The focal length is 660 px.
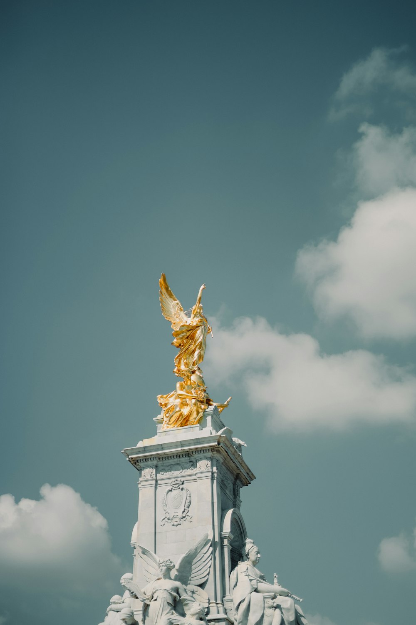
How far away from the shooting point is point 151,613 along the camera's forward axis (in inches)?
680

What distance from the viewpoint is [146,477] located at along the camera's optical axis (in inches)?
816

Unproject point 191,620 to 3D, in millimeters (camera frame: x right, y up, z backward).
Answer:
(-429, -7830, -16922)

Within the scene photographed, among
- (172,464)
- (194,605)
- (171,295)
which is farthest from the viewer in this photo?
(171,295)

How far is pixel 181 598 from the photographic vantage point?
692 inches

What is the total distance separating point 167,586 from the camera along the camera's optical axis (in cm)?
1747

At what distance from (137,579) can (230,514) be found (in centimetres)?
327

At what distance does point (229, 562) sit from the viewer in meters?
19.1

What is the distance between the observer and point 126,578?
19.0 metres

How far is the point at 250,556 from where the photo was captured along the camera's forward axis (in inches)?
749

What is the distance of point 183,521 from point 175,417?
135 inches

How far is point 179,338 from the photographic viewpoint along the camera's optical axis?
23438 millimetres

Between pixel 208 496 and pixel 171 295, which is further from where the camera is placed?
pixel 171 295

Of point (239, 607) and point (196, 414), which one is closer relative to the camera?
point (239, 607)

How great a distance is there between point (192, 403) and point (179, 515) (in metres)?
3.74

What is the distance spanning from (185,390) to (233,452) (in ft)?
8.52

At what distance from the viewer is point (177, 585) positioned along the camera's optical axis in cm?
1770

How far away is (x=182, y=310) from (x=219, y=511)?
755 centimetres

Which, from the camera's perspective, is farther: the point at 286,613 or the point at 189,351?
the point at 189,351

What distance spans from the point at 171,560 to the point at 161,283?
10.2 m

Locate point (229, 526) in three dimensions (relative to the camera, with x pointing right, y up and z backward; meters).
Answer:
(0.62, -6.28, -19.58)

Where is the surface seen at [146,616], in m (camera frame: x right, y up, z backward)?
(-1.63, -8.01, -17.56)

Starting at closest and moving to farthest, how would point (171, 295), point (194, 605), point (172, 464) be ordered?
1. point (194, 605)
2. point (172, 464)
3. point (171, 295)
